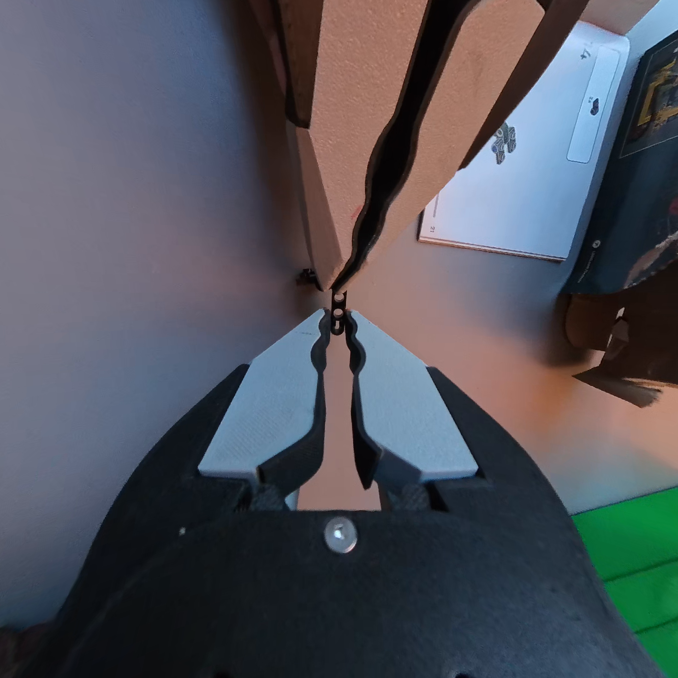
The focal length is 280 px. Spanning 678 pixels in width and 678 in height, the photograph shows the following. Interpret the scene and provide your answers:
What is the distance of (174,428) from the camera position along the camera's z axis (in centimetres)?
7.4

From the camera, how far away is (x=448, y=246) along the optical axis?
169 millimetres

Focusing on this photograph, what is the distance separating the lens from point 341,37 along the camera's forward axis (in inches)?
2.51

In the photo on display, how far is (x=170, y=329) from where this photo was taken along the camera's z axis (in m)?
0.152

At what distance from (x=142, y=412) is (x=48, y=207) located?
0.356ft

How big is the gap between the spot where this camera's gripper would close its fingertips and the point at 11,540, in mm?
226

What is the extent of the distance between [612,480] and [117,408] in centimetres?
36.9

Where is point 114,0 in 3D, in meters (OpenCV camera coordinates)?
(-0.094, -0.142, 0.119)

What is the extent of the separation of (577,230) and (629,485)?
226 mm

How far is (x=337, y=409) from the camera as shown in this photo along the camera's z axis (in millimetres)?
180

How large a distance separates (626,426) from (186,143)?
13.97 inches

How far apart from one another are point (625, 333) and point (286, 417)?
23.4 cm

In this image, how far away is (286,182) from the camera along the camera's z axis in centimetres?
14.6

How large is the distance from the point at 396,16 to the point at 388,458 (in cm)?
10.1

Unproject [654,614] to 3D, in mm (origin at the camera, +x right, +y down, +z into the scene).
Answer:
(180, 158, 162)

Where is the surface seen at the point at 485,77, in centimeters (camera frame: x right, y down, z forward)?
(4.2, -7.5, 8.1)

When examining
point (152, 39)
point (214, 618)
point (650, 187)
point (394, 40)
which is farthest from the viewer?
point (650, 187)

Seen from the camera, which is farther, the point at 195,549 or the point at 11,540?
the point at 11,540

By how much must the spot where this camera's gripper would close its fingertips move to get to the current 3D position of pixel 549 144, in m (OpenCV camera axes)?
(0.121, -0.097, 0.010)

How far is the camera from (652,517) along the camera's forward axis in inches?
8.85

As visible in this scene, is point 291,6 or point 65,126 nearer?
point 291,6

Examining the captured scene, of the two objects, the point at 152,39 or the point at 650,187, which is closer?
the point at 152,39

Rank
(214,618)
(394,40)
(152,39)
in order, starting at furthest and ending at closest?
1. (152,39)
2. (394,40)
3. (214,618)

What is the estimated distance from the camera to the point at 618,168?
0.549ft

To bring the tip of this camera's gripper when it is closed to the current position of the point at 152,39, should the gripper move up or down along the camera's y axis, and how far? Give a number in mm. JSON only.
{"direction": "up", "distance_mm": 117}

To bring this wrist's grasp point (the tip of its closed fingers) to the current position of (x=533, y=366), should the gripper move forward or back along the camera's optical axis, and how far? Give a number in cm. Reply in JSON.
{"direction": "forward", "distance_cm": 4.6}

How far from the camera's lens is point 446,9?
0.238 feet
